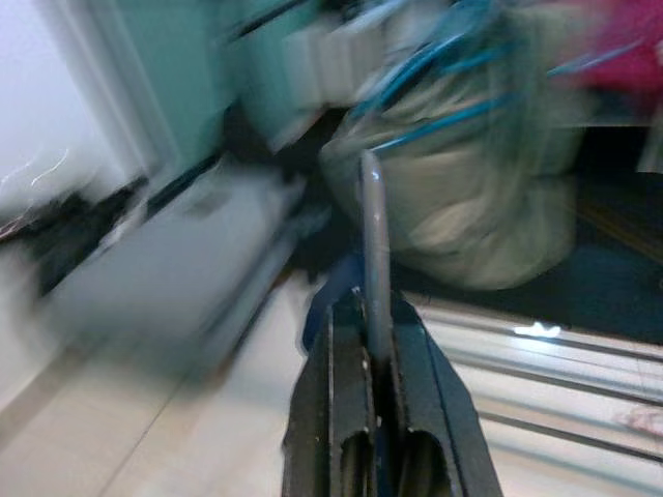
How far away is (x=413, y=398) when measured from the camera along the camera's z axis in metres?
0.07

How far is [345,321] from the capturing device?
8.4cm

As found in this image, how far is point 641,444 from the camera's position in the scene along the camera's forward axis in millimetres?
838

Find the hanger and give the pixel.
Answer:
(373,238)

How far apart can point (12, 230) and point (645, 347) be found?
57.73 inches

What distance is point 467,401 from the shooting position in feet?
0.24

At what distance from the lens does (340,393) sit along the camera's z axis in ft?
0.22

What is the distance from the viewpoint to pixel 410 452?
0.07 m

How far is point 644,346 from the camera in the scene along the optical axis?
0.96m

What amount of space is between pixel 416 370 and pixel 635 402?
1085 mm

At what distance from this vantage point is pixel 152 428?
1012 millimetres

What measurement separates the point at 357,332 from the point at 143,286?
91.8cm

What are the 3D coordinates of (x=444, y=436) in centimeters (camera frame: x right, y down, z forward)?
(1.8, 3.1, 6.6)

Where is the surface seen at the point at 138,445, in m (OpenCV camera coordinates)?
(-0.457, 0.478, 0.983)
